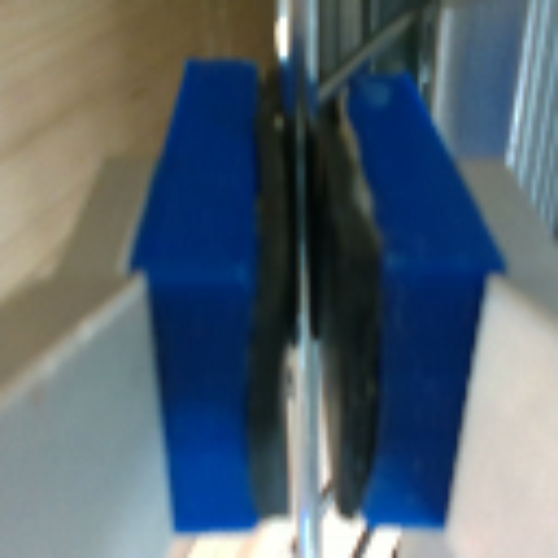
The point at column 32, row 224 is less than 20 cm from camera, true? yes
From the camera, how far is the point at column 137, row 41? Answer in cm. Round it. 16 cm
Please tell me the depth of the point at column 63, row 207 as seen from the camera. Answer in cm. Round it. 15 cm
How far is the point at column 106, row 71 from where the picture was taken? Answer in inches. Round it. 6 in
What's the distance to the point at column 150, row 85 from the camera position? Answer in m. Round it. 0.17 m
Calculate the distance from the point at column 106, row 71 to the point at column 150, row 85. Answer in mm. 17 mm
